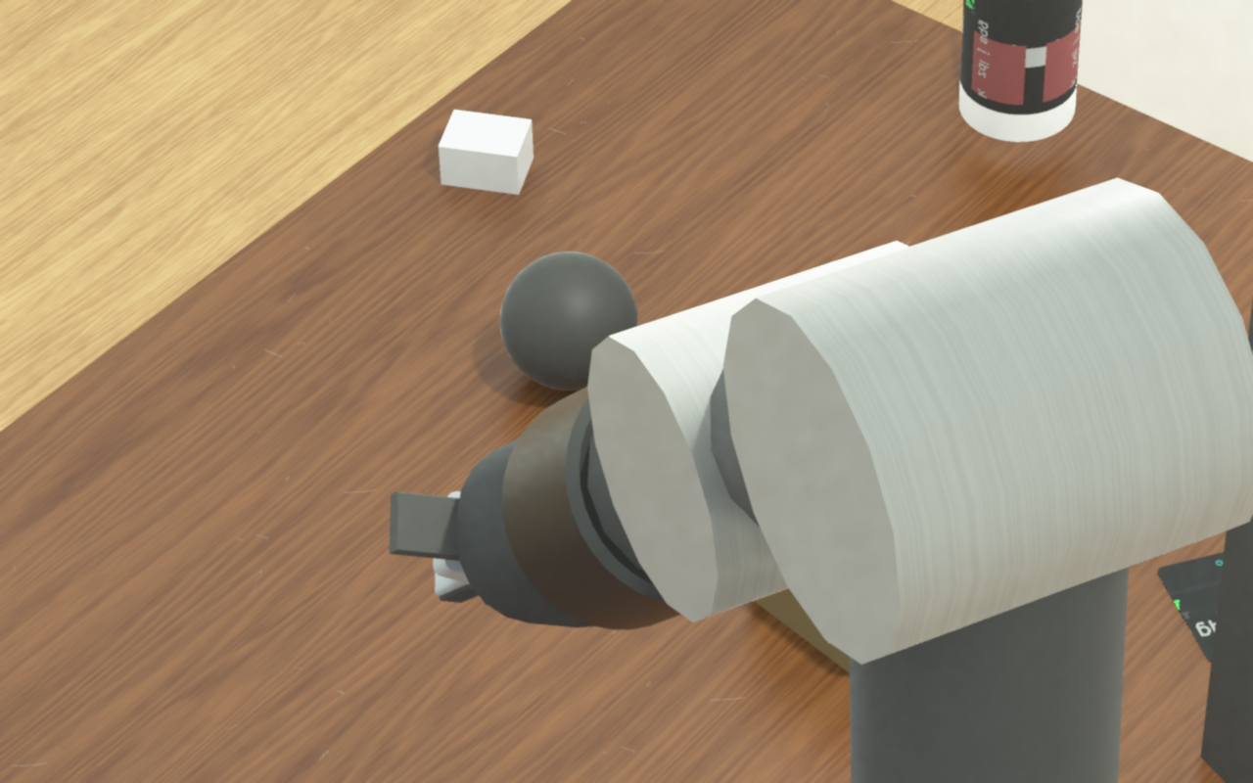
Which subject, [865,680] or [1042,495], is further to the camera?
[865,680]

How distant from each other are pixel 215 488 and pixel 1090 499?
0.808 m

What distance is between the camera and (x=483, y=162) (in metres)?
1.711

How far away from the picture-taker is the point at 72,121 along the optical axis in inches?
120.74

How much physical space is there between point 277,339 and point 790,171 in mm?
242

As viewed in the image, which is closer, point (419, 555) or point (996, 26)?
point (419, 555)

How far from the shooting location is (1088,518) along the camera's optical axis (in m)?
0.823

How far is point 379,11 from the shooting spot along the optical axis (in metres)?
3.164

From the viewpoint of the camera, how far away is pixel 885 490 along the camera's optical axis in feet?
2.632

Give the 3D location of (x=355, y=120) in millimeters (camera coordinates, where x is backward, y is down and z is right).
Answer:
(-3060, -210, -210)

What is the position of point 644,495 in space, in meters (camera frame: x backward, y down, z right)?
(-1.085, 0.029, 0.005)

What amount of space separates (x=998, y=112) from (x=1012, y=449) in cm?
93.2

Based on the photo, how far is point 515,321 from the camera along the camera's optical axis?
1595 millimetres

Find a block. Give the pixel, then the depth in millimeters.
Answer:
[486, 152], 1707 millimeters

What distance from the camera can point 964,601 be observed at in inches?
32.42

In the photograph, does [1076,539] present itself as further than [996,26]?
No

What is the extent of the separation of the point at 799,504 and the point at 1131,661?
2.222 feet

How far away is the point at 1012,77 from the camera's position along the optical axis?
1.715 m
